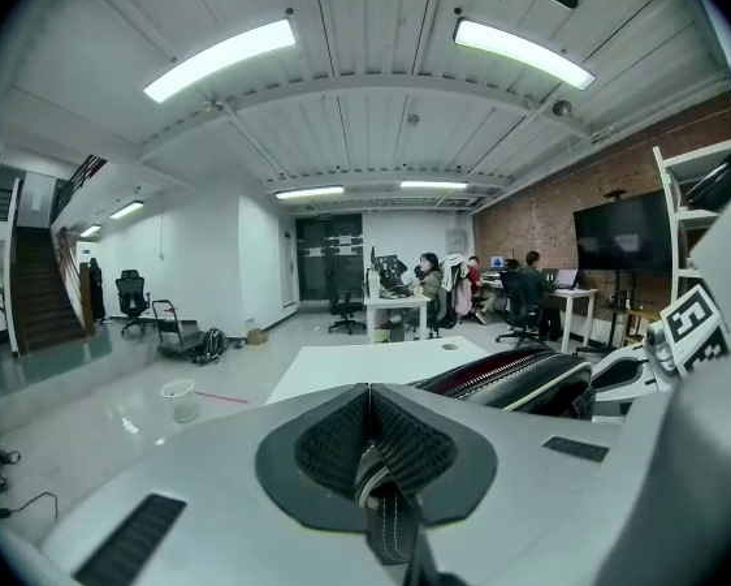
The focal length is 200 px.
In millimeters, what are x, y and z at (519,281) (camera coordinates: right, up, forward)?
(1885, 126, 2038)

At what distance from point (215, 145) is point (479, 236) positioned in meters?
5.566

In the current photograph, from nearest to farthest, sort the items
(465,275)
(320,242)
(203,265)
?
(465,275) < (203,265) < (320,242)

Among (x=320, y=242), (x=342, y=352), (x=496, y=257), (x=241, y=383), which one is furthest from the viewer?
(x=320, y=242)

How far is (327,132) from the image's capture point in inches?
80.87

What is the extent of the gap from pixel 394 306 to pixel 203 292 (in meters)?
3.032

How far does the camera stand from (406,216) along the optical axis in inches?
179.97

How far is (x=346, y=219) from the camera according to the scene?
183.19 inches

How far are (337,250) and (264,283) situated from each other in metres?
1.981

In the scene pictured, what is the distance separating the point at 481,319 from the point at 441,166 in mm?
2807

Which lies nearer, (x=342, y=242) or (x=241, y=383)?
(x=241, y=383)

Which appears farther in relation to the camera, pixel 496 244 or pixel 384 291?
pixel 496 244

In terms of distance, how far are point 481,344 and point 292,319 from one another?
12.054 feet

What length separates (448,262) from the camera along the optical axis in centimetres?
205.8

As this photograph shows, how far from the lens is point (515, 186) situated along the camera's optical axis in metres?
2.848

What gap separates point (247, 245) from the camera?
285.4cm

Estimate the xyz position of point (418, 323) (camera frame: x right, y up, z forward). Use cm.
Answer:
(63.9, -37.4, 232.5)

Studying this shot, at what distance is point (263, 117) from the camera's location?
5.273ft

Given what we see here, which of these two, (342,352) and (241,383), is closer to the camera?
(342,352)

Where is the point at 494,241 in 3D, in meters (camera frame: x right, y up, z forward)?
(2.903, 1.142, 3.854)

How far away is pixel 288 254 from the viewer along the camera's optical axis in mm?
4473

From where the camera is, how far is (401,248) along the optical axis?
15.251 ft

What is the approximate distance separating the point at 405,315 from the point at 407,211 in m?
3.325
